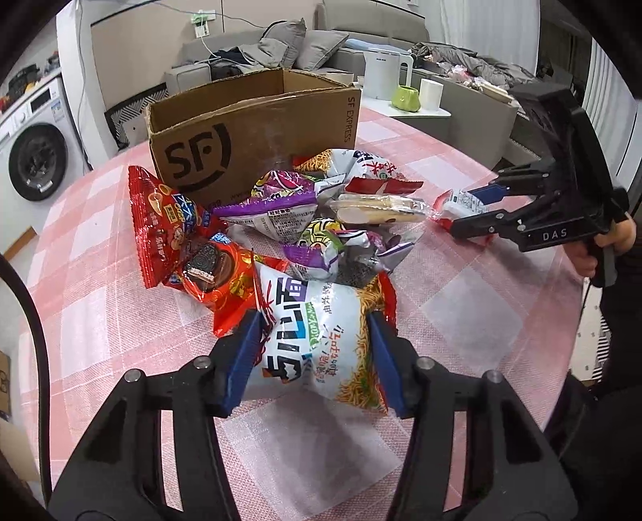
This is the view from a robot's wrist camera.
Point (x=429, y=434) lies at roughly 0.044m from the camera.
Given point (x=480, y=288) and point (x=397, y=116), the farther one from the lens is point (x=397, y=116).
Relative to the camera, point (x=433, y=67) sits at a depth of 0.959m.
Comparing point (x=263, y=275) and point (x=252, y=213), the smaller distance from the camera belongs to point (x=263, y=275).
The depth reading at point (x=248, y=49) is 1.144m.
